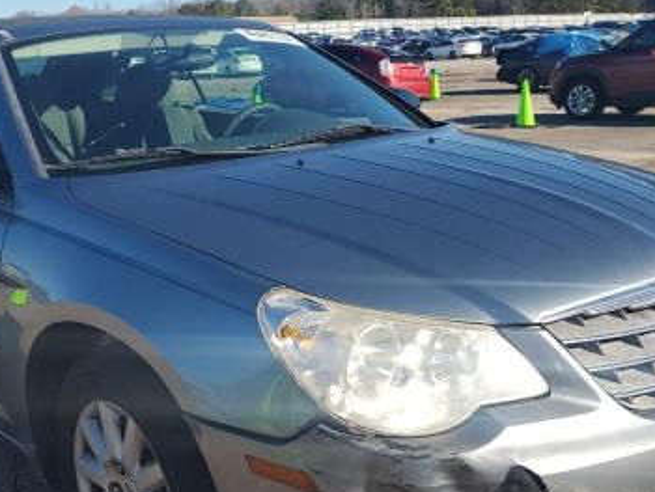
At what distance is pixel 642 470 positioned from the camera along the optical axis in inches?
90.2

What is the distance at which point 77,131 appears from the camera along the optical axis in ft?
11.0

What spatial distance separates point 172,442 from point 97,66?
165 cm

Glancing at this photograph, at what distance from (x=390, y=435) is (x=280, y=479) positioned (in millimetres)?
274

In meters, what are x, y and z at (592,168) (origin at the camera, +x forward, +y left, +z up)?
(3.40, -0.86, 0.25)

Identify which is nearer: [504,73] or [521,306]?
[521,306]

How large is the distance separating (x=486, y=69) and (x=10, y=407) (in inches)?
1501

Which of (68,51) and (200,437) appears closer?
(200,437)

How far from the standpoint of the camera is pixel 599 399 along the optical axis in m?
2.30

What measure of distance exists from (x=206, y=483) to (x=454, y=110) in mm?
19121

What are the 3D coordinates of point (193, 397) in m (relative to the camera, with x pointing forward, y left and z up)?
(2.41, 0.32, -0.36)

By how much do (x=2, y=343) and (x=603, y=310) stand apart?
1.78 meters

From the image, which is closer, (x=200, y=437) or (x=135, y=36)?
(x=200, y=437)

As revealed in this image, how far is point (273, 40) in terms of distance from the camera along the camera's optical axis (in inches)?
173

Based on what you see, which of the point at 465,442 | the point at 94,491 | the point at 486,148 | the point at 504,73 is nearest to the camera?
the point at 465,442

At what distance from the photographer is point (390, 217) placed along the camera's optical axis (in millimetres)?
2736

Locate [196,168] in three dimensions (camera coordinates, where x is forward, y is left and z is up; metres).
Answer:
(3.18, 0.41, 0.24)

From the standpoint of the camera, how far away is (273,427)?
88.7 inches

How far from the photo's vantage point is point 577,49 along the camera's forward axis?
83.2ft

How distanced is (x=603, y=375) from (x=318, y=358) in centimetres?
66

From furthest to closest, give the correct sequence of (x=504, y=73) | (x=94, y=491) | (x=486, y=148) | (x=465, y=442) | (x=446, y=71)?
(x=446, y=71) > (x=504, y=73) > (x=486, y=148) > (x=94, y=491) > (x=465, y=442)

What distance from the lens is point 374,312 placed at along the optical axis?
2294mm

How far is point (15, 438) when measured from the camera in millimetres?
3232
